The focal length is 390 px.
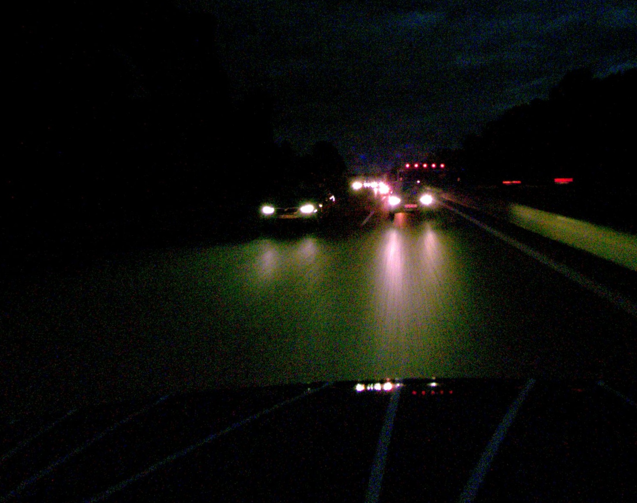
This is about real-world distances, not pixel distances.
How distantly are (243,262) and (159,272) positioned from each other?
5.00 feet

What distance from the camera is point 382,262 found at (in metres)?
8.05

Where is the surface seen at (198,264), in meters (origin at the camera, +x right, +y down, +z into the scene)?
(-2.49, 0.22, 9.22)

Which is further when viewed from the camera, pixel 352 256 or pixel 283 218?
pixel 283 218

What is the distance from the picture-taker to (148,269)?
8967 mm

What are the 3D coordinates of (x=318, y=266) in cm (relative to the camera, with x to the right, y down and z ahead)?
(0, 29, 802)

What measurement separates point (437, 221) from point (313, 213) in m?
4.78

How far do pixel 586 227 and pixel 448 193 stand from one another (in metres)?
22.3

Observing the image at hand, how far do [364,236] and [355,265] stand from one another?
4.06m

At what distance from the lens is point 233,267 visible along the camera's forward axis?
8.60m

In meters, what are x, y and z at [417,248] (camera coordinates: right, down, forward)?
(2.33, -0.04, 9.30)

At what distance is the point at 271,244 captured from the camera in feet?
36.3

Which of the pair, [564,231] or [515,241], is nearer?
[564,231]

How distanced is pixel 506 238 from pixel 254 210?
1778 cm

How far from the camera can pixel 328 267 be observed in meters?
7.90

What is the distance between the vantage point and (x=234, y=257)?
9.72m

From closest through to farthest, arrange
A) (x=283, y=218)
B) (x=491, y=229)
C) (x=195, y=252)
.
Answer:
(x=195, y=252), (x=491, y=229), (x=283, y=218)

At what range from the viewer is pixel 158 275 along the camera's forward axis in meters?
8.26

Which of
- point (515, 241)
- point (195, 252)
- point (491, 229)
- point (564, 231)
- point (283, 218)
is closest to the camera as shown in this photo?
point (564, 231)

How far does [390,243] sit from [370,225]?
14.3ft

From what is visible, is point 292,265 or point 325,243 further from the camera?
point 325,243

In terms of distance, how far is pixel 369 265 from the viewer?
7854 mm

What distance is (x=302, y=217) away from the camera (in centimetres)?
1342
